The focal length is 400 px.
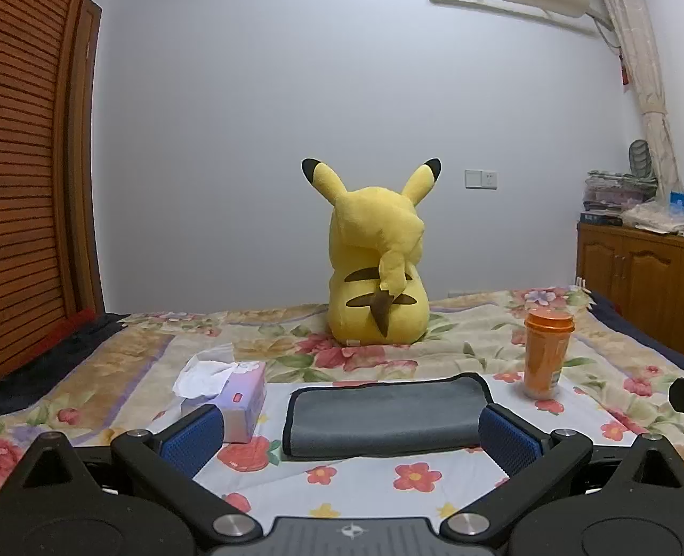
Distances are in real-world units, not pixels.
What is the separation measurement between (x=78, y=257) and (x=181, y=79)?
1.249 m

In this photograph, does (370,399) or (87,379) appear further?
(87,379)

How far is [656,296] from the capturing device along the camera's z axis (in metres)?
1.296

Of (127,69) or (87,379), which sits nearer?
(87,379)

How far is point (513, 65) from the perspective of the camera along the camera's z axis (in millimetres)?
1757

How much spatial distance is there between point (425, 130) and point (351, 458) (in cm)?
170.7

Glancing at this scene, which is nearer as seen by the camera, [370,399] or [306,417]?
[306,417]

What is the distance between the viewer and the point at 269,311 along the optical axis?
1159 mm

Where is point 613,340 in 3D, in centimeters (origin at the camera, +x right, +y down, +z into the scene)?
(67.7, 14.1, 81.3)

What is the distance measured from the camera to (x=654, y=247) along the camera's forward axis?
1.290 m

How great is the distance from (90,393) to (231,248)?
1332 millimetres

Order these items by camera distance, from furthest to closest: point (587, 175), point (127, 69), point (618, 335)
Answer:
1. point (587, 175)
2. point (127, 69)
3. point (618, 335)

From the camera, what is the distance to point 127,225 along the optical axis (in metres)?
1.818

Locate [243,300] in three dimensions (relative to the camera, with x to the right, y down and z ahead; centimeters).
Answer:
(-48.7, 10.7, 191.7)

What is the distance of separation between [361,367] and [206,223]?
1360 mm

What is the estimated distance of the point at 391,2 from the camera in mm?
1681

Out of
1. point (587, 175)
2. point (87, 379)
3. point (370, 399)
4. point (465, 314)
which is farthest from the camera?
point (587, 175)

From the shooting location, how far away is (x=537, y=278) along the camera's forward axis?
1963mm

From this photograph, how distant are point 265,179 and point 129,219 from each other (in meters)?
0.739

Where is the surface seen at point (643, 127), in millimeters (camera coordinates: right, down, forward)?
(1646, -887, 1609)

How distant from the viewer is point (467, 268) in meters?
1.943

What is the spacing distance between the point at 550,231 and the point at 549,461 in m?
2.152

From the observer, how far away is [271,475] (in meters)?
0.409
